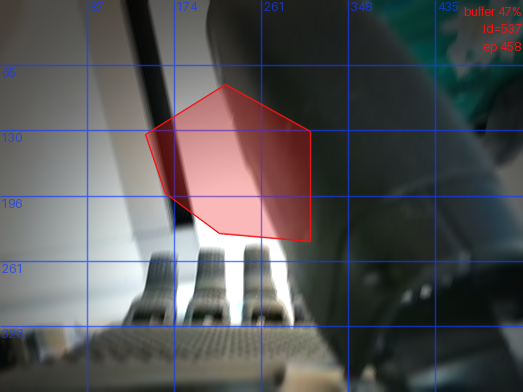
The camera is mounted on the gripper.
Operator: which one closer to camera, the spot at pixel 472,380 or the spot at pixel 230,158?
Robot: spot at pixel 472,380
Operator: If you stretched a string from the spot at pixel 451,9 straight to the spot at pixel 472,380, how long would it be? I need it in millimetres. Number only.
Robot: 124
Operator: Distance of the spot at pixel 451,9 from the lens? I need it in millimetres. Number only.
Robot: 135
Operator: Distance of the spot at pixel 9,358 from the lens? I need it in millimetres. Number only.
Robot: 401
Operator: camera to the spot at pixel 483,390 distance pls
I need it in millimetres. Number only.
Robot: 54
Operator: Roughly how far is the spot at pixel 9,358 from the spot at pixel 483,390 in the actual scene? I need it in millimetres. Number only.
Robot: 496
